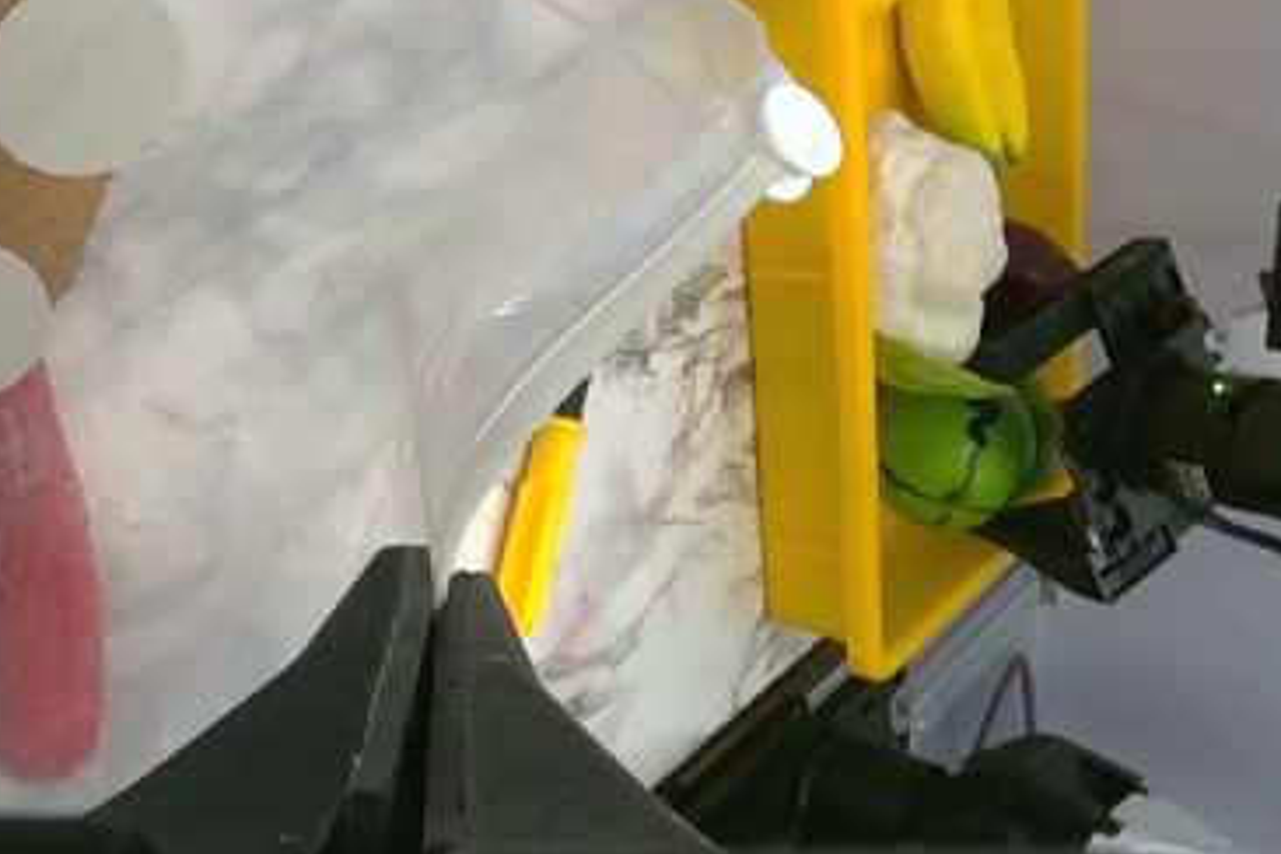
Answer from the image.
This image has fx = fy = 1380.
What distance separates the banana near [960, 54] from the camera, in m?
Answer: 0.65 metres
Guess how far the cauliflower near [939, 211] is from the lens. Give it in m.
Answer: 0.56 metres
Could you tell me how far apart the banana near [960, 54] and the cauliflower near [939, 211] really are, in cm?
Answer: 13 centimetres
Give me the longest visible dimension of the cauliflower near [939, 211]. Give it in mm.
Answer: 97 millimetres
